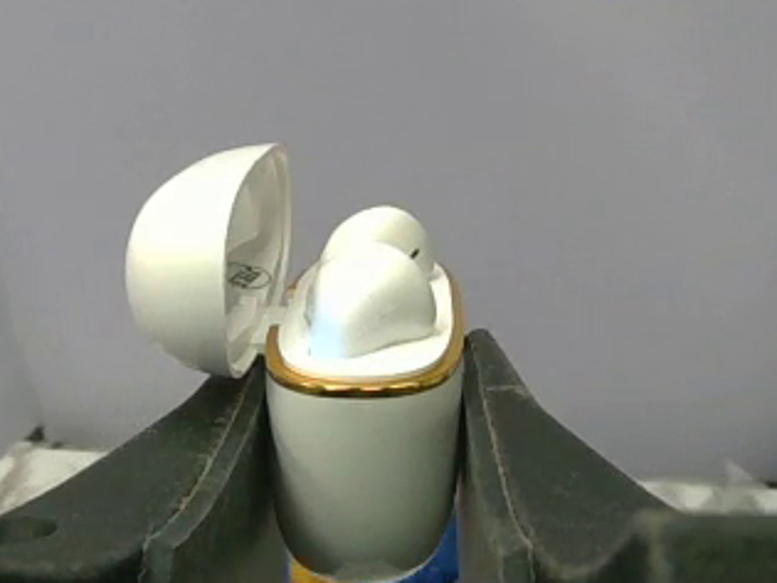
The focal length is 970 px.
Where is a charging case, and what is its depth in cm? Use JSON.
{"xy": [368, 423], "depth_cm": 10.5}
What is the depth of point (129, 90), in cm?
80.7
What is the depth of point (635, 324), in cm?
76.7
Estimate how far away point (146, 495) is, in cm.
8.5
